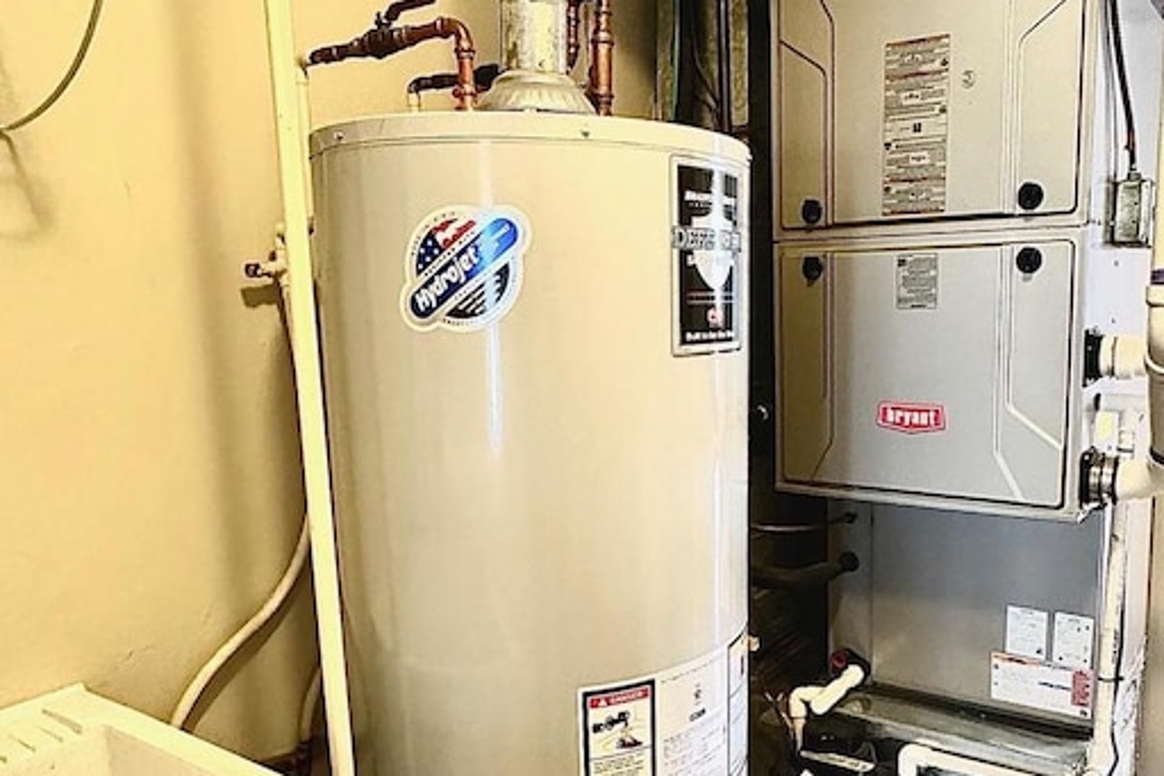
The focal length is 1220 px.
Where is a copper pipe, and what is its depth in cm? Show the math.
Location: (408, 37)
Edges: (310, 51), (471, 58)
Size in the image = √((471 − 310)² + (58 − 51)²) = 161 px
Physical size ≈ 18.7 cm
Distance from the camera = focal length × physical size / size in the image = 1220 × 18.7 / 161 = 141.7 cm
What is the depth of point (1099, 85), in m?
1.710
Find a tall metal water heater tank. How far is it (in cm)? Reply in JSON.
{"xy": [542, 658], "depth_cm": 135.7}
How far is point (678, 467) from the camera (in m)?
1.398
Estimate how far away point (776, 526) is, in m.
2.309
